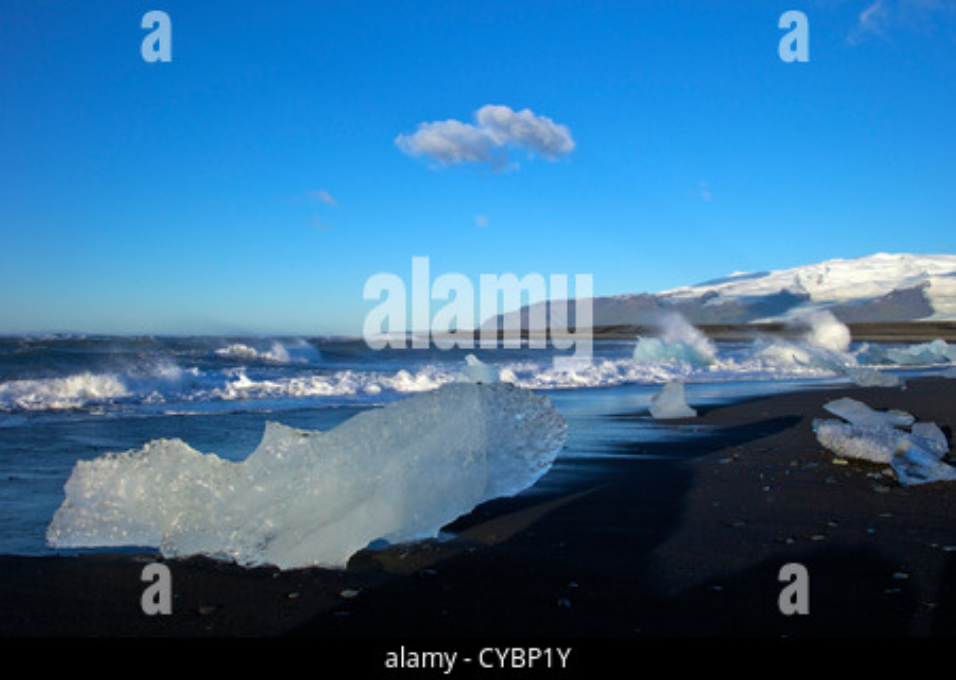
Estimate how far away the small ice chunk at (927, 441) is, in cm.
512.1
